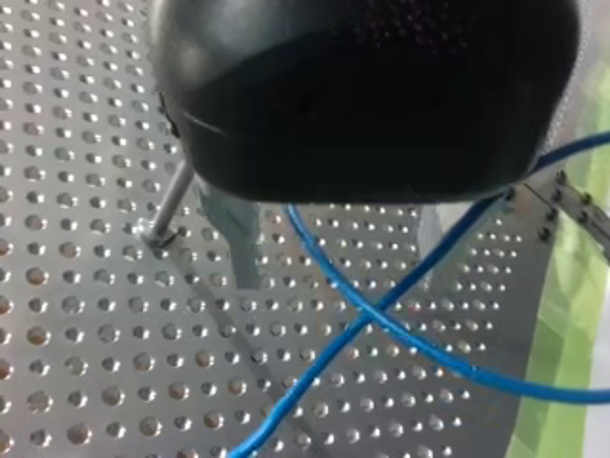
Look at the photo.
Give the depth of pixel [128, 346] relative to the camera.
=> The depth is 0.257 metres.
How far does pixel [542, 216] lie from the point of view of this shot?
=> That's 0.481 metres.
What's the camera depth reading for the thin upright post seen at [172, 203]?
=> Around 0.276 metres.
